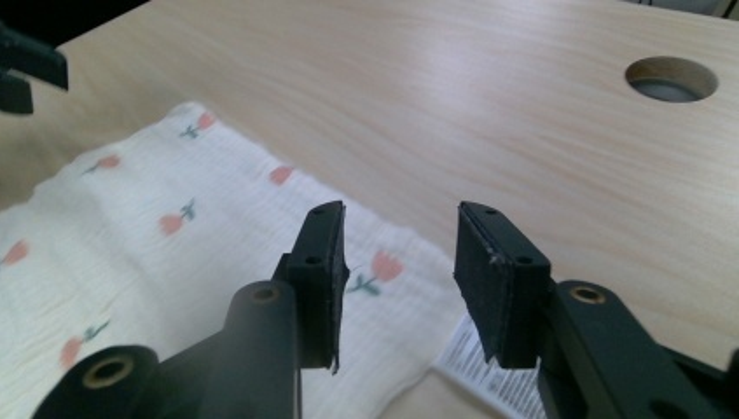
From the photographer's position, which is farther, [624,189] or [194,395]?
[624,189]

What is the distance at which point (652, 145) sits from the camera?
8.20 inches

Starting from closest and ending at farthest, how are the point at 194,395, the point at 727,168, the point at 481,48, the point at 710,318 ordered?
the point at 194,395, the point at 710,318, the point at 727,168, the point at 481,48

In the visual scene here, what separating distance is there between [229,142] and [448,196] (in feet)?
0.53

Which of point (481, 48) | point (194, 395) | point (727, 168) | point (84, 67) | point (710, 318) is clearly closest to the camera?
point (194, 395)

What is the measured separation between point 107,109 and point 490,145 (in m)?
0.32

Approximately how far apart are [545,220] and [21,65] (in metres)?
0.34

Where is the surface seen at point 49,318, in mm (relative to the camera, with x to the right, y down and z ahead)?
(-171, 58, 200)

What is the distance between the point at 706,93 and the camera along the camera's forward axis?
22.6 cm

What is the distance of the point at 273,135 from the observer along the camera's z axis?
269 millimetres

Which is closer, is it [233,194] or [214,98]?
[233,194]

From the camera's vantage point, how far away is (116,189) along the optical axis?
0.26 m

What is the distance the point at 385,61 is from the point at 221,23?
21.3 cm

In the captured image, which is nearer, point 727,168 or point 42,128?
point 727,168

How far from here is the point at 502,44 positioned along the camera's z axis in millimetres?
291

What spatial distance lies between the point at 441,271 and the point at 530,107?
132 millimetres

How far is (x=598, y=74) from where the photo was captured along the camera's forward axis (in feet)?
0.83

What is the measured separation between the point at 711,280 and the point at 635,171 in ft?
0.21

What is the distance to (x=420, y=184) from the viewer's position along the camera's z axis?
0.22 m

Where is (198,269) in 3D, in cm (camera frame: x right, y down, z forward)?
(-9.4, 3.3, 20.7)

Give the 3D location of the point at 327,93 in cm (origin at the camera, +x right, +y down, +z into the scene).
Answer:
(-3.2, -8.8, 28.9)

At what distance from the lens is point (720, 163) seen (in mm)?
194

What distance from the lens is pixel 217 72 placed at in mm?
338
